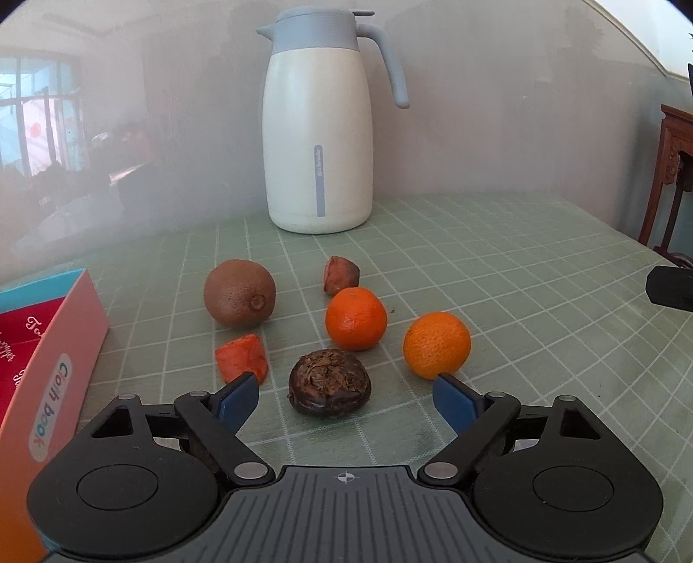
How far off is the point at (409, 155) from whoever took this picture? 17.9 in.
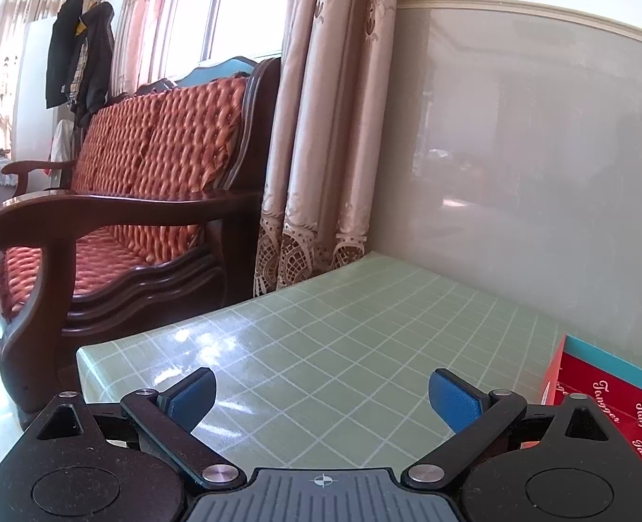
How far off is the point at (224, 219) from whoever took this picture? 27.0 in.
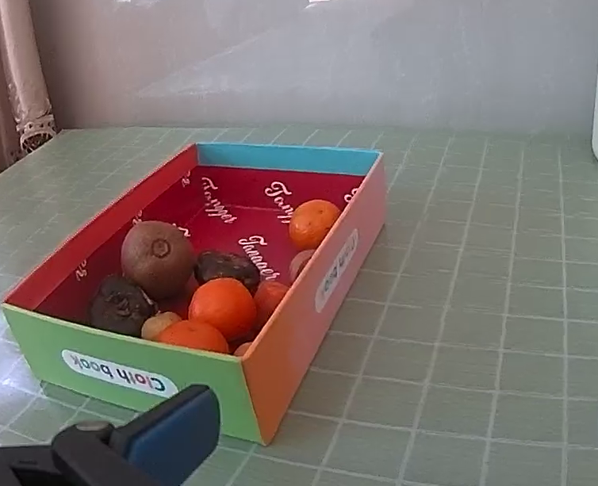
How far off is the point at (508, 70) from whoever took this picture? 22.2 in.
